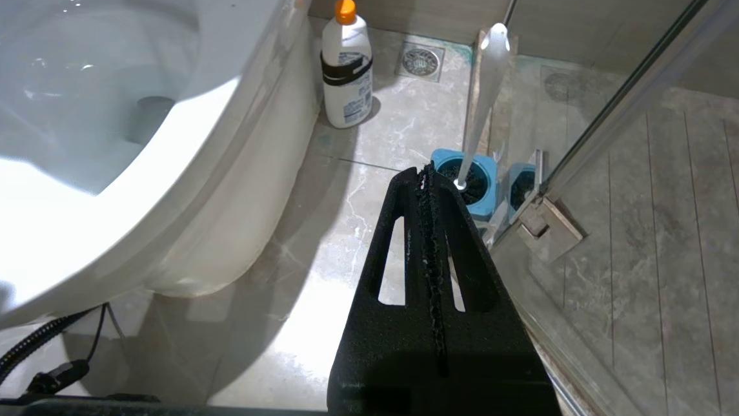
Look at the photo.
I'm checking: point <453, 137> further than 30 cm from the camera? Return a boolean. True
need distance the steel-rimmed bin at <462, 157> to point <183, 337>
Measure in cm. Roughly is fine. Steel-rimmed bin not visible
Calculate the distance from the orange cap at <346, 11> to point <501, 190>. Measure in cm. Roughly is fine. 34
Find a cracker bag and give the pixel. No cracker bag in this image
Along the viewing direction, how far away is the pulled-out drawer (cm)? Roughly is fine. Not in frame
